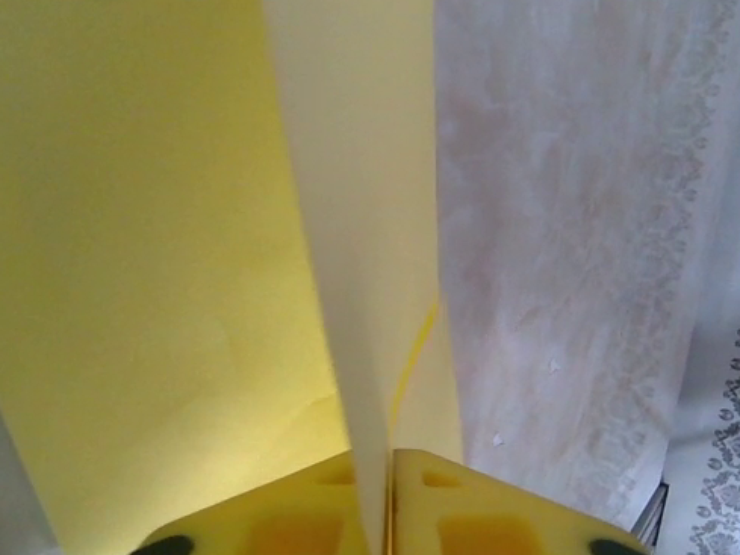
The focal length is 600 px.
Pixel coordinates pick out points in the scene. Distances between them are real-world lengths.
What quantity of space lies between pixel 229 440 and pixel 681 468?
0.709 m

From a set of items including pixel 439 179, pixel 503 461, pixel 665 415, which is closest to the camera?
pixel 439 179

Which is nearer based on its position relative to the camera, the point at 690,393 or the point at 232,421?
the point at 232,421

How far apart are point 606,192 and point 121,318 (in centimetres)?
22.6

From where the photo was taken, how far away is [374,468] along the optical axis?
0.082 m

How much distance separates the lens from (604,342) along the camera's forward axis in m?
0.319

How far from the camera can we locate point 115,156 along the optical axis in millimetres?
96

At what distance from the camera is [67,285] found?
92mm

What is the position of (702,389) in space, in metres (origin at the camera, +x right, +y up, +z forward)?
(0.379, -0.127, 0.667)

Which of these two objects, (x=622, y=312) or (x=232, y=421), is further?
(x=622, y=312)

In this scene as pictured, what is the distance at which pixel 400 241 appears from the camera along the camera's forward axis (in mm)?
150

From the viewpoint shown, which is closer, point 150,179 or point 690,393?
point 150,179

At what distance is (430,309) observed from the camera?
0.163 meters

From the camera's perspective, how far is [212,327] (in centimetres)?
11.6

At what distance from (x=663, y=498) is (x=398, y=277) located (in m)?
0.693

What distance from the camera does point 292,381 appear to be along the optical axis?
13.4 centimetres

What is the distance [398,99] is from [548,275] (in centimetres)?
11.7

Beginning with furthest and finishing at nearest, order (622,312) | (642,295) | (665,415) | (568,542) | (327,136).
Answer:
(665,415)
(642,295)
(622,312)
(327,136)
(568,542)

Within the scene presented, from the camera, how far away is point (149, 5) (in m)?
0.093

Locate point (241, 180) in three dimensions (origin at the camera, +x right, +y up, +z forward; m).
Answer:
(-0.024, 0.018, 0.113)

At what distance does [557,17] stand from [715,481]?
0.663m

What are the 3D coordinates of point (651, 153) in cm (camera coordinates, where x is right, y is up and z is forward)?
(15.5, 6.8, 31.9)
